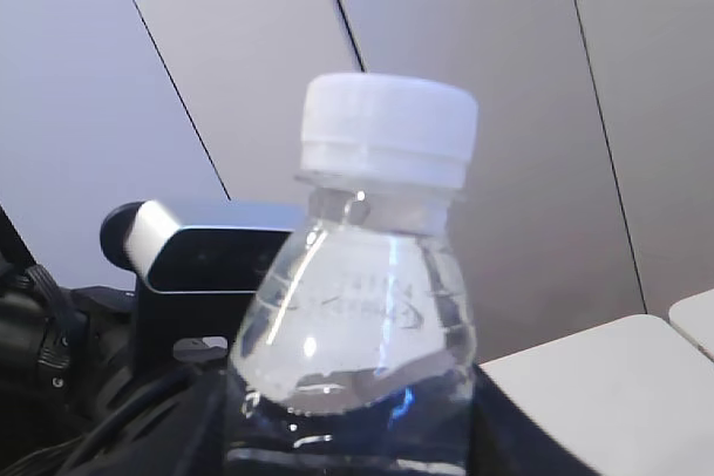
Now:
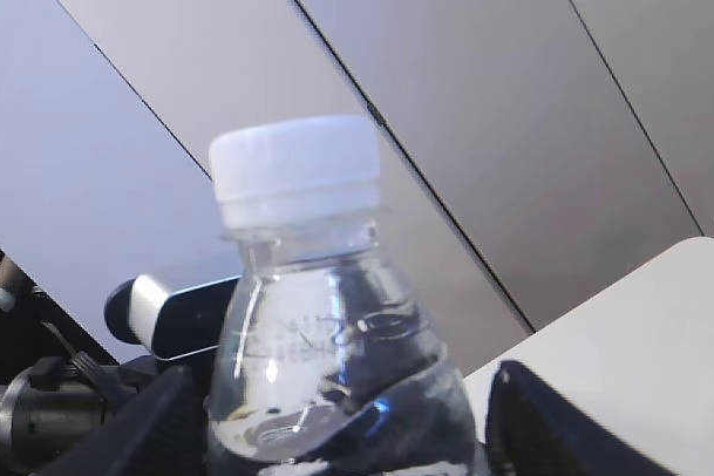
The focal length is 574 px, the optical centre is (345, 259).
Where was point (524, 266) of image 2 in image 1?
[477, 299]
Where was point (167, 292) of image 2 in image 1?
[177, 224]
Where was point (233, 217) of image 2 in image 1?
[317, 159]
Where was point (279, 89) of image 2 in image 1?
[290, 62]
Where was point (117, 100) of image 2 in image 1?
[124, 23]
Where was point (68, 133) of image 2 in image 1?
[64, 41]
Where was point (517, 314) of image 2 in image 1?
hidden
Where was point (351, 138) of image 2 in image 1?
[457, 114]
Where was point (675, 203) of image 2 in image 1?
[629, 278]
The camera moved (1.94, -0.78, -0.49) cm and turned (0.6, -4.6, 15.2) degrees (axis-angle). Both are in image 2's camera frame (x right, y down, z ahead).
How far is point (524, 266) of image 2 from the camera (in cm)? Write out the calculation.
Same point in image 1: (477, 299)
Lens distortion: small
With the camera's turn undone = (477, 299) rotated by (-0.6, 4.6, -15.2) degrees = (533, 263)
Disparity in x = 533 − 524 = 9 px, too small to triangulate
Estimated depth ≈ 129.2 cm
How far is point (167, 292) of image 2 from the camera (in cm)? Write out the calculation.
Same point in image 1: (177, 224)
Lens distortion: small
With the camera's turn undone = (177, 224) rotated by (-0.6, 4.6, -15.2) degrees = (223, 269)
Disparity in x = 223 − 167 = 56 px
Pixels from centre = 223 − 345 = -122 px
Depth = (focal length × move right − pixels from centre × move ahead) ÷ disparity = (574 × 1.94 − (-122) × (-0.49)) ÷ 56 = (1113.56 − 59.78) ÷ 56 = 1053.78 ÷ 56 = 18.8 cm
